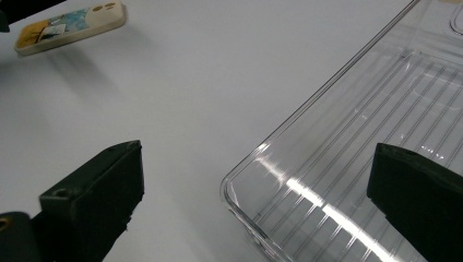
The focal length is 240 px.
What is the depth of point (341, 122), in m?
0.20
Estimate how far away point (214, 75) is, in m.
0.27
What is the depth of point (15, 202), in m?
0.21
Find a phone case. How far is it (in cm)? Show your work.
Pixel: (60, 30)
Edge pixels: (15, 43), (123, 12)
Size in the image = √((123 − 15)² + (43 − 12)²) = 112 px
True size ≈ 17.5 cm
Depth = focal length × true size / size in the image = 240 × 17.5 / 112 = 37.5 cm
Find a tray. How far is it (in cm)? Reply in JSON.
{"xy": [390, 100], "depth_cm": 20.8}
